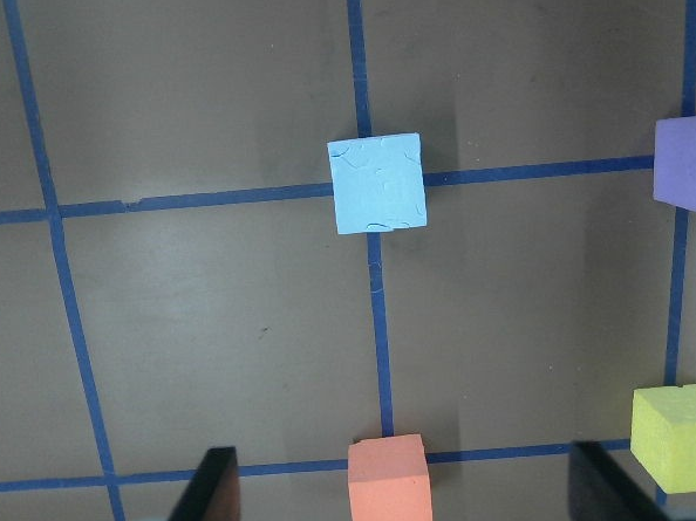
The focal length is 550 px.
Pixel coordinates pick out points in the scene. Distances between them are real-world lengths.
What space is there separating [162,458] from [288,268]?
0.21m

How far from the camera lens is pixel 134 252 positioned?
432 millimetres

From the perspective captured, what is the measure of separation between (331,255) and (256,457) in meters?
0.19

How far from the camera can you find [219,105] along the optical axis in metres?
0.40

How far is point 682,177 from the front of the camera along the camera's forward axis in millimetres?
365

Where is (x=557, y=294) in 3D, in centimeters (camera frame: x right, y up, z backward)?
(16.6, -2.7, -43.0)

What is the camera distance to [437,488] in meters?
0.47

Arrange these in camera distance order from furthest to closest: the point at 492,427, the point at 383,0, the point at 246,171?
the point at 492,427, the point at 246,171, the point at 383,0

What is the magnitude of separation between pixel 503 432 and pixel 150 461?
0.30 m

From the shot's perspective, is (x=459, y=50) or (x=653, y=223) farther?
(x=653, y=223)

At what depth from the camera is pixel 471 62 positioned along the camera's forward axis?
39.0cm

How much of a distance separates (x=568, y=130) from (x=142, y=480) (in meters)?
0.46

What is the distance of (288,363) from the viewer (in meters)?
0.45

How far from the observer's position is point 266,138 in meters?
0.41

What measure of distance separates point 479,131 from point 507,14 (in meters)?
0.08

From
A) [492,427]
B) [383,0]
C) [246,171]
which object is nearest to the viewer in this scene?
[383,0]

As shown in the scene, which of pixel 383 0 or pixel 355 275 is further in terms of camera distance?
pixel 355 275

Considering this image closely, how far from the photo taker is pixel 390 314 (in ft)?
1.44

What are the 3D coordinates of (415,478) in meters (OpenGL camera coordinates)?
(0.050, -0.163, -0.407)

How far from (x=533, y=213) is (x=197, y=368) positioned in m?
0.30

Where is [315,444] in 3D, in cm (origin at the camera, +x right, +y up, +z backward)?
(-2.8, -15.8, -46.9)

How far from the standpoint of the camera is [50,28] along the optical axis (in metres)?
0.39
